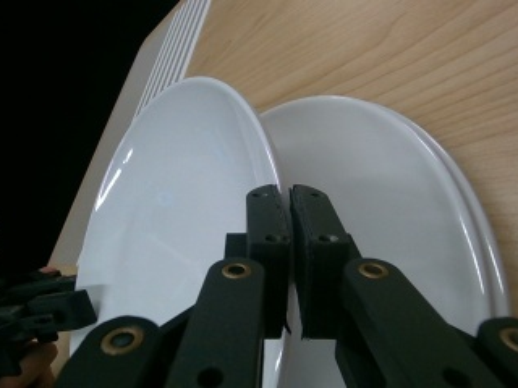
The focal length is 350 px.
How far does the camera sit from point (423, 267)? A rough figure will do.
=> Roughly 10cm.
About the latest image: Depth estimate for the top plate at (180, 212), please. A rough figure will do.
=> Roughly 20cm.
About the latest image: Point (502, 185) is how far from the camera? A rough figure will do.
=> Roughly 11cm.
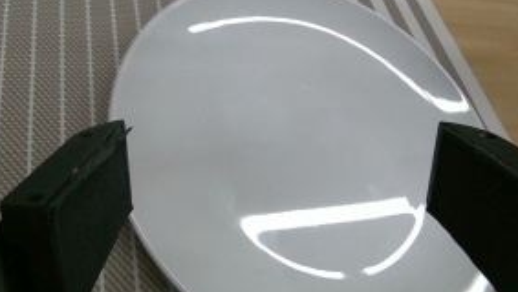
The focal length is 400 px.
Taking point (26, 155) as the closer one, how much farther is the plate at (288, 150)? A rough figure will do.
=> Roughly 4cm.
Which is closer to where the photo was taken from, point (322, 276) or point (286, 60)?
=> Point (322, 276).
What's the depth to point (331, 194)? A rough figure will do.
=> Roughly 20cm.
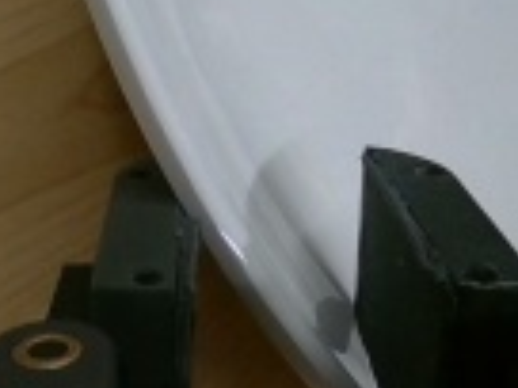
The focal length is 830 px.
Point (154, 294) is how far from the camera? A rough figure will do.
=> Roughly 8cm.
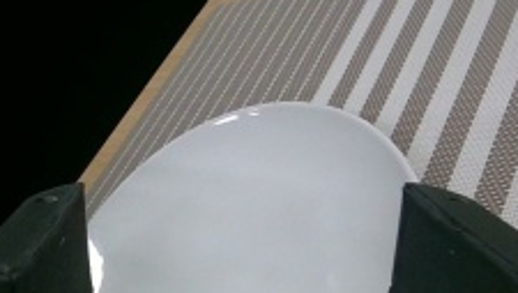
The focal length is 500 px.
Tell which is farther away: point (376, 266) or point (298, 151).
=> Point (298, 151).
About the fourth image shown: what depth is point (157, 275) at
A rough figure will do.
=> Roughly 26cm.
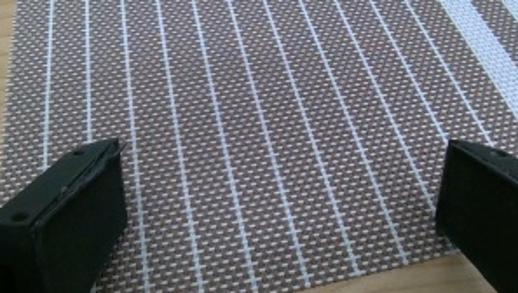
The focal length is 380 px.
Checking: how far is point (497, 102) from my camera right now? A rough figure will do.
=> Roughly 12cm.
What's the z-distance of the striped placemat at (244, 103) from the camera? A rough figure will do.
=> Roughly 12cm.
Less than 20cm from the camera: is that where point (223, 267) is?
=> Yes.
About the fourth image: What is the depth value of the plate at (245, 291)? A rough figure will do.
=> Roughly 23cm.
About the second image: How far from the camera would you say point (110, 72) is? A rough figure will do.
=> Roughly 19cm.
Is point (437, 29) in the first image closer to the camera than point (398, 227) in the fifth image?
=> No.
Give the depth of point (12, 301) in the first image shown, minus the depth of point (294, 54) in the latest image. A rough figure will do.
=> 12cm.
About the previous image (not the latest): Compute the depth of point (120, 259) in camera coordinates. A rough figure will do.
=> Roughly 28cm.
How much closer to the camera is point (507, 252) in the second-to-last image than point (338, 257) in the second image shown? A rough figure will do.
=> 11cm.
